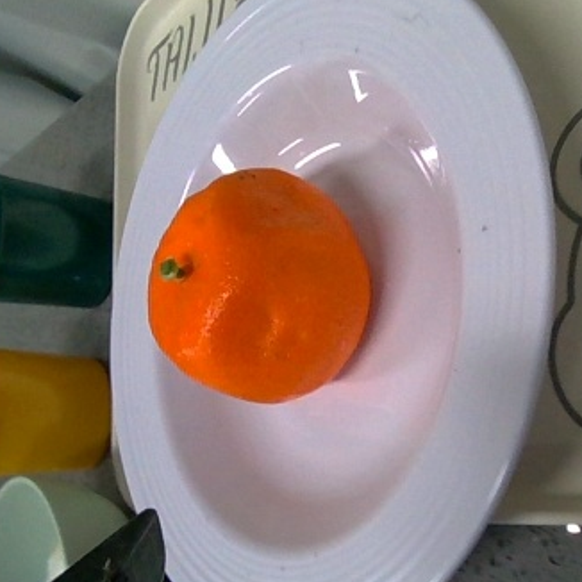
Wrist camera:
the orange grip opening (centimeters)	6.8
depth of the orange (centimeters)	20.4
